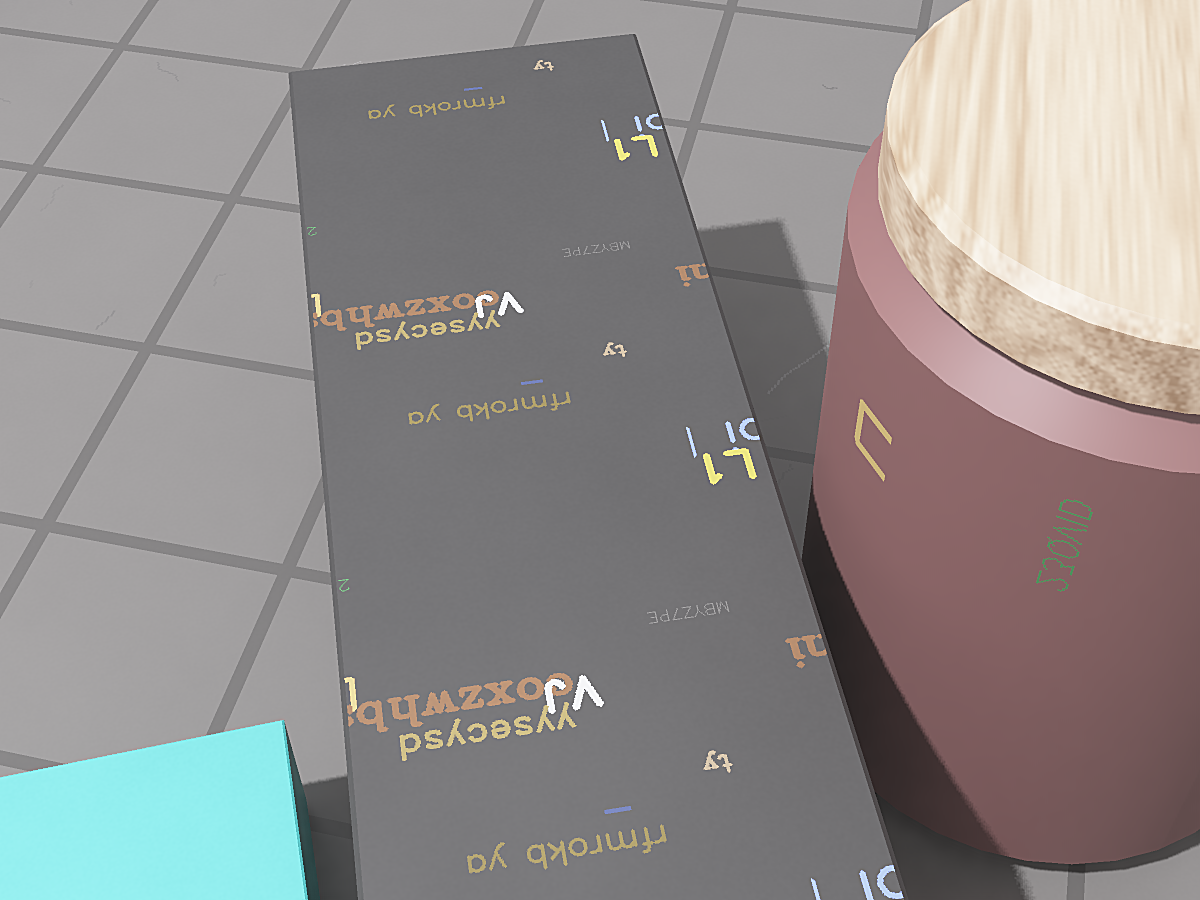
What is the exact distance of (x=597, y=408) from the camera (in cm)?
27.2

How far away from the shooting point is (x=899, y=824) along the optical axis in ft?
0.988

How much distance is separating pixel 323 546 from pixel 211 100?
0.504 feet

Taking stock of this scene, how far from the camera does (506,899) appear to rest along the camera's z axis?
0.709ft

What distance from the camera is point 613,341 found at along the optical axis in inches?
11.09

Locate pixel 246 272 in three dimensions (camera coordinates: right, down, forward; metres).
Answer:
(-0.083, -0.042, 0.397)

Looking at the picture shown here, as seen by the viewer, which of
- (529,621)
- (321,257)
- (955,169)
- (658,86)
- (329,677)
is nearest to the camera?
(955,169)

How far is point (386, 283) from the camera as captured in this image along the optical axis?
0.956ft

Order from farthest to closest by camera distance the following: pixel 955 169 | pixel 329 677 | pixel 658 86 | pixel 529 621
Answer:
1. pixel 658 86
2. pixel 329 677
3. pixel 529 621
4. pixel 955 169

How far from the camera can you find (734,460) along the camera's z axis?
0.867 ft

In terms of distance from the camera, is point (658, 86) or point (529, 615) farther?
point (658, 86)

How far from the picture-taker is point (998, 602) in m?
0.243

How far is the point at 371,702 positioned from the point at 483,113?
0.432ft

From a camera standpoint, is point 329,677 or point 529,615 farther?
point 329,677

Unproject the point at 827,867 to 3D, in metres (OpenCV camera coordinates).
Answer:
(0.029, 0.054, 0.219)

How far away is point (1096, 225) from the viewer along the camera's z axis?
21.3cm

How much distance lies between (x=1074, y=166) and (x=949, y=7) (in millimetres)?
260

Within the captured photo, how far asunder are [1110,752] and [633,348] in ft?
0.324

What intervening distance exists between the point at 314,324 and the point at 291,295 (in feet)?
0.362

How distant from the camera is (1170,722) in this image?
0.256 metres

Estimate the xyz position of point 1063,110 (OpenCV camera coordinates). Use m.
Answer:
(0.062, -0.046, 0.228)

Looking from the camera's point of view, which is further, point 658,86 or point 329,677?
point 658,86

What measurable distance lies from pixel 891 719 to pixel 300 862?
0.099 m
